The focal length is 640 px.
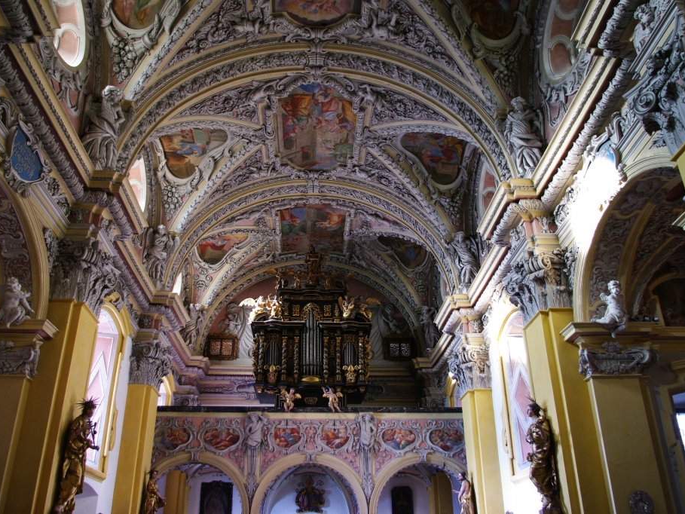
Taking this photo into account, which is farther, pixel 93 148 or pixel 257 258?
pixel 257 258

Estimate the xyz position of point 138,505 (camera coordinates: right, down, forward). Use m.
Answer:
(-4.17, 5.07, 12.94)

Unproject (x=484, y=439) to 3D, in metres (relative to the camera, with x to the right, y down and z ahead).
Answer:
(3.06, 3.95, 13.88)

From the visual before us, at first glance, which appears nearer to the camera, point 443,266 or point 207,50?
point 207,50

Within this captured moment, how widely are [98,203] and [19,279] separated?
1715 millimetres

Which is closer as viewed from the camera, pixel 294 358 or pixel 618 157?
pixel 618 157

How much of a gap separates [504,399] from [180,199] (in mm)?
8579

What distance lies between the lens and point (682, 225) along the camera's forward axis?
6.44m

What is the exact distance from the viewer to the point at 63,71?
961 cm

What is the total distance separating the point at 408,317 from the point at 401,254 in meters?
2.39

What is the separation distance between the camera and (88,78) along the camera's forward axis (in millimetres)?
10645

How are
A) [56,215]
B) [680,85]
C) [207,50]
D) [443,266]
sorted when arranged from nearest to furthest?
1. [680,85]
2. [56,215]
3. [207,50]
4. [443,266]

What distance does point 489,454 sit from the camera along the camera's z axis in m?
13.8

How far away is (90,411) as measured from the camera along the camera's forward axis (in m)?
9.30

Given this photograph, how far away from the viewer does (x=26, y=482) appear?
837 cm

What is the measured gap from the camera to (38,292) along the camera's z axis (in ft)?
30.7

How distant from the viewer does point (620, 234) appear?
9.32 metres

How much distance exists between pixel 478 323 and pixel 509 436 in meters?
2.93

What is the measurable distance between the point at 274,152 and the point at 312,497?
9.82 m

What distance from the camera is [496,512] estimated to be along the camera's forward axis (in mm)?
13284

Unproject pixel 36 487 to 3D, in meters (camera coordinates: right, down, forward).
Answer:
(-4.06, 3.06, 8.40)

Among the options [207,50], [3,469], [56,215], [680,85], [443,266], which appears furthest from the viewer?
[443,266]

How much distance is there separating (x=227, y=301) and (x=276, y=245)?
280 cm
